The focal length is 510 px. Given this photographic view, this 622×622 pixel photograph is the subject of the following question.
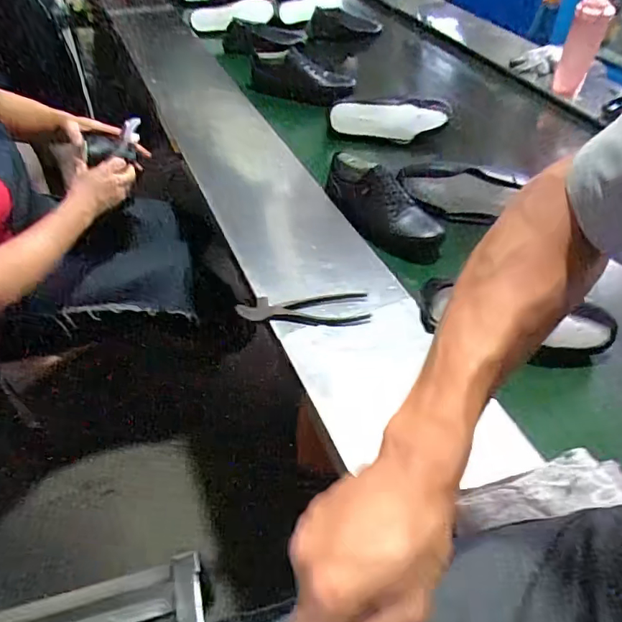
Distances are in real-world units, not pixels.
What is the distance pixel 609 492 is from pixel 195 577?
0.74 metres

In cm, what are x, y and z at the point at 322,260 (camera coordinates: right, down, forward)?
(1.9, -8.8, 88.9)

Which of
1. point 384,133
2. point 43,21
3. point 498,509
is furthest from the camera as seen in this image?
point 43,21

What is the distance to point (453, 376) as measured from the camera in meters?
0.32

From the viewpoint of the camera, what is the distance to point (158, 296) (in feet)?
3.66

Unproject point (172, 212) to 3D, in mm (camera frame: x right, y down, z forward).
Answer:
(-337, -237, 1240)

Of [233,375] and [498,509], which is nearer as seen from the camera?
[498,509]

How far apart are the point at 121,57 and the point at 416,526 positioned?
2462mm

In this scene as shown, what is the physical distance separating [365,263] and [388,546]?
2.101ft

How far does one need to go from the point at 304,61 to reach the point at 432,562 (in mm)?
1296

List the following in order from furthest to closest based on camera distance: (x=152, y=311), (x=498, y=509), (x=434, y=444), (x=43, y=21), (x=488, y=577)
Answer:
(x=43, y=21) → (x=152, y=311) → (x=498, y=509) → (x=488, y=577) → (x=434, y=444)

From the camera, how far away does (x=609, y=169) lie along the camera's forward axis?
31.9cm

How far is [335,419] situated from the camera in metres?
0.75

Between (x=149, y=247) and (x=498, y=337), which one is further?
(x=149, y=247)

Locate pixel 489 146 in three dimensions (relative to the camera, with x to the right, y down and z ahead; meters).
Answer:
(0.461, -0.424, 1.321)

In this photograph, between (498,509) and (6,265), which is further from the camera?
(6,265)

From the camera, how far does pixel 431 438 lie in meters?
0.31

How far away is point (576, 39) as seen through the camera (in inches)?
54.16

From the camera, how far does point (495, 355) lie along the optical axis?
32.2cm

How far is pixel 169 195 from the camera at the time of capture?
4.080 feet

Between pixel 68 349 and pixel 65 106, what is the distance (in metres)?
1.39

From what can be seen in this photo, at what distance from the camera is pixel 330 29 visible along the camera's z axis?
165.3cm

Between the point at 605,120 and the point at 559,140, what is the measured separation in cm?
13.5
